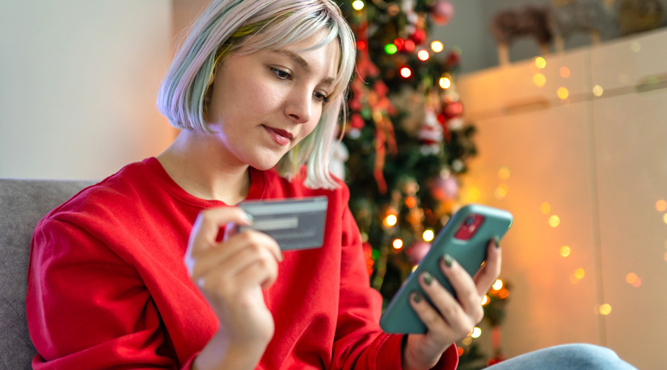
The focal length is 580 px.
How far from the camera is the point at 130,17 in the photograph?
4.90 ft

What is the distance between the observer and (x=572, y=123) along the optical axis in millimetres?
2071

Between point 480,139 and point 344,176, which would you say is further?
point 480,139

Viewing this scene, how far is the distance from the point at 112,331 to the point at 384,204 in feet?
4.39

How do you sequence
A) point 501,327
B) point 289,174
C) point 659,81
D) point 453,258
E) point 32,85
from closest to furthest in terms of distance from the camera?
1. point 453,258
2. point 289,174
3. point 32,85
4. point 659,81
5. point 501,327

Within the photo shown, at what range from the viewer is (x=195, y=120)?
915 mm

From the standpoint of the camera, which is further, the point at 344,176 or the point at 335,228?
the point at 344,176

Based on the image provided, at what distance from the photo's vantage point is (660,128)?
1.83 meters

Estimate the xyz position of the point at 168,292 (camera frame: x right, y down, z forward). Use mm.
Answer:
(-226, 148, 802)

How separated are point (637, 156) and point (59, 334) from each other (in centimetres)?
179

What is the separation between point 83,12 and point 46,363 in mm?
932

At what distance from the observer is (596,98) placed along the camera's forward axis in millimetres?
2005

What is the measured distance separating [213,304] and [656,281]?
5.61 feet

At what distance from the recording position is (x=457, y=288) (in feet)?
2.21

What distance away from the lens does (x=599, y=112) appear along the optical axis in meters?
1.99

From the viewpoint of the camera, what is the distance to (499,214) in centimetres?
65

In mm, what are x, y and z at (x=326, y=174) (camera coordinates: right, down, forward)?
(-13, -19, 1086)

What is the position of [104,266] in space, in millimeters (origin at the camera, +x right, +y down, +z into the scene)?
(-302, 107, 774)

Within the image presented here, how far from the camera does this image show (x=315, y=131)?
1081mm

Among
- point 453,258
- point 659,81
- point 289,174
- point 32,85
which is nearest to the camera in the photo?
point 453,258

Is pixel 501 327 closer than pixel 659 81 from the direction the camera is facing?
No

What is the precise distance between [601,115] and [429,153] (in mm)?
598

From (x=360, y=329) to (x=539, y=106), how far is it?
1512mm
